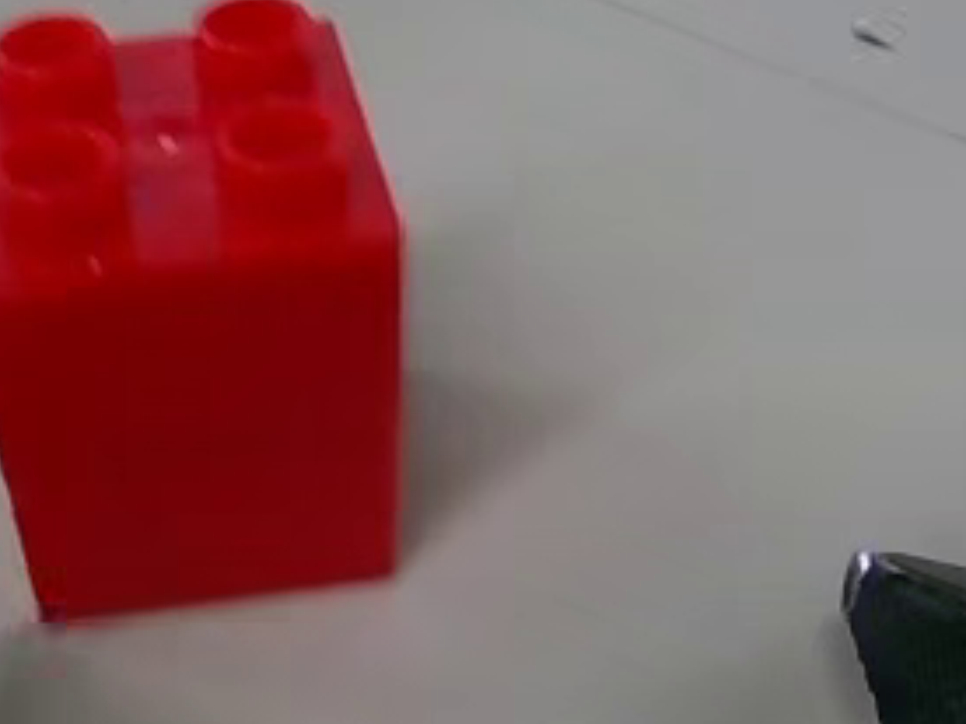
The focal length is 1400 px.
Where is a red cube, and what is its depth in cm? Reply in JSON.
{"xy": [180, 309], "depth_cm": 9.2}
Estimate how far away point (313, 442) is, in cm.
10.2
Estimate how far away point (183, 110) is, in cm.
10.3
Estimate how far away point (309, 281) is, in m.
0.092
